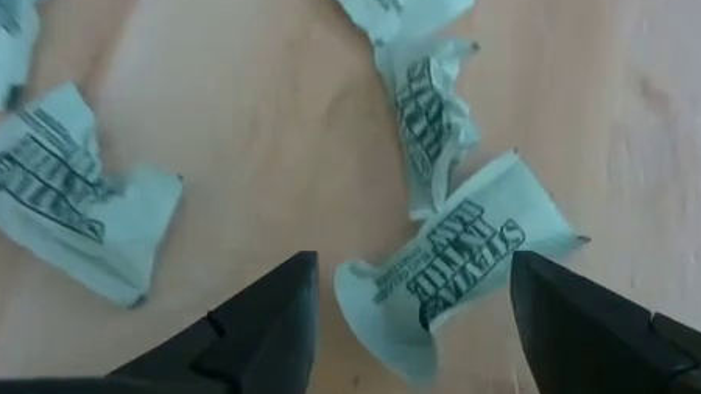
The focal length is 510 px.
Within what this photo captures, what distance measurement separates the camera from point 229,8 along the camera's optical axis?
0.453ft

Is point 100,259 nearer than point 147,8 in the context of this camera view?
Yes

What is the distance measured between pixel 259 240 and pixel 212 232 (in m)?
0.011

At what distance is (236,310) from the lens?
77mm

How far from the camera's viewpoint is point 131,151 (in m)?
0.125

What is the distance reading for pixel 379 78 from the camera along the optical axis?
135 mm

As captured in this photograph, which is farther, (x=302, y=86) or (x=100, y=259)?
(x=302, y=86)

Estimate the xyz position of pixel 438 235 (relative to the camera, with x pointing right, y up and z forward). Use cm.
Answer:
(2.1, -0.9, 12.1)

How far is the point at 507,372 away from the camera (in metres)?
0.115

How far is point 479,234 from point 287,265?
1.94 inches

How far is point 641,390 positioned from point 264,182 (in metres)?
0.089

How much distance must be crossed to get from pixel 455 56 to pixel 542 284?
0.064 metres

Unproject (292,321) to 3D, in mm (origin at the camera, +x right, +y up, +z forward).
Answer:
(-9, -20, 84)

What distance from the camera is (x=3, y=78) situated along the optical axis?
0.411 ft

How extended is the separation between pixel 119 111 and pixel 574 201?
117 mm

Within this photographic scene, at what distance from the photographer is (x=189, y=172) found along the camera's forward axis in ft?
0.407

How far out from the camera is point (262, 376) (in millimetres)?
70

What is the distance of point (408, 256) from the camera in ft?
0.393

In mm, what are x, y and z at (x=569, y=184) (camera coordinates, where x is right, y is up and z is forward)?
(57, 3, 130)

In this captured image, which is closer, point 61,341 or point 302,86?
point 61,341

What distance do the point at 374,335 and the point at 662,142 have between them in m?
0.096
